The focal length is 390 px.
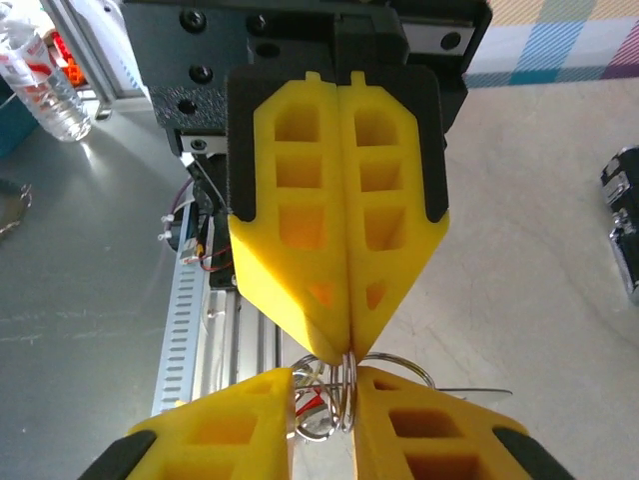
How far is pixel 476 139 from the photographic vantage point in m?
0.610

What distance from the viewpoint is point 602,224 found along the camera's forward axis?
51.6cm

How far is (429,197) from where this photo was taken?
0.291 feet

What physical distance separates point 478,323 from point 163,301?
37.6 centimetres

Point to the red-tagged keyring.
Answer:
(346, 391)

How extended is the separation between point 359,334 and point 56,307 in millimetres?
517

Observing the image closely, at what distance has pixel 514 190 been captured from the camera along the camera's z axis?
55.2cm

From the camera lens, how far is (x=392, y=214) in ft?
0.290

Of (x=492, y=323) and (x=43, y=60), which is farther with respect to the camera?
(x=43, y=60)

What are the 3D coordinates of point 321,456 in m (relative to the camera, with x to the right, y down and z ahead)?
(0.007, 0.210, 0.382)

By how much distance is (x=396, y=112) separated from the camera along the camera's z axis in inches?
3.64

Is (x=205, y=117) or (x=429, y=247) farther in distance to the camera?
(x=205, y=117)

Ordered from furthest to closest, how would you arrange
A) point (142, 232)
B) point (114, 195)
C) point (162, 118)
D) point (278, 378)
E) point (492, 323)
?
1. point (114, 195)
2. point (142, 232)
3. point (492, 323)
4. point (162, 118)
5. point (278, 378)

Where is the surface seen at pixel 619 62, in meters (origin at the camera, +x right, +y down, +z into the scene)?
(0.563, -0.331, 0.720)

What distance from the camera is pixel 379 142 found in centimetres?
9.7

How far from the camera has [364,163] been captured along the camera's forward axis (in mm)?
88

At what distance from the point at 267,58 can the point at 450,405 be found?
91mm

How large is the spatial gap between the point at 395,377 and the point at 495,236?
0.484m
